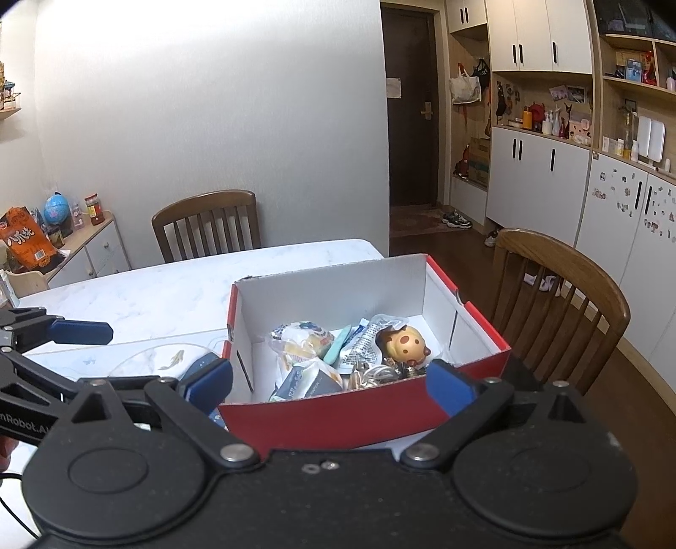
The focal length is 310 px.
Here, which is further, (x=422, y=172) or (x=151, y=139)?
(x=422, y=172)

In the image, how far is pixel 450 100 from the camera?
8.055ft

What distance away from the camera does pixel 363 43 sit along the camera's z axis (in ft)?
3.344

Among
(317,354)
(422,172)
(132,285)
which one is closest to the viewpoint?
(317,354)

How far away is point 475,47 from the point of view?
212.7 cm

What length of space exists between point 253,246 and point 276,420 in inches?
45.90

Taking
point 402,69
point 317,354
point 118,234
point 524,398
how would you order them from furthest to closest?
point 402,69 > point 118,234 > point 317,354 > point 524,398

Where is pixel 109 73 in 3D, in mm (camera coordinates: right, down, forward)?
(-941, -916, 838)

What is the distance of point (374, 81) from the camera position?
1120 mm

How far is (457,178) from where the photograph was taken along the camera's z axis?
109.31 inches

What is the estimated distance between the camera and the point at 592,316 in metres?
1.402

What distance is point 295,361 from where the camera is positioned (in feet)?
1.170

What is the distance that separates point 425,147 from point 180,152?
2506mm

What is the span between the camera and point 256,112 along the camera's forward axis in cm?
111.0

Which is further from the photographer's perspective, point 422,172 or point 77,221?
point 422,172

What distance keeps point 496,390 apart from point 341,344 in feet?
1.119

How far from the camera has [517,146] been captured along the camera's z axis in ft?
5.976

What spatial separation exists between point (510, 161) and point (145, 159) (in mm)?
2354

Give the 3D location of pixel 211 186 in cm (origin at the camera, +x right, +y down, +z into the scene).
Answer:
(-51.4, -44.0, 123.2)

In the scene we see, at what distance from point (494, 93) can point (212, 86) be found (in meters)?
2.109

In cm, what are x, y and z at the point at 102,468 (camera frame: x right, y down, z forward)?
(-4.2, 3.3, 3.9)

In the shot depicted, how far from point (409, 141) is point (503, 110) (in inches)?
41.21

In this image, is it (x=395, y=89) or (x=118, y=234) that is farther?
(x=395, y=89)
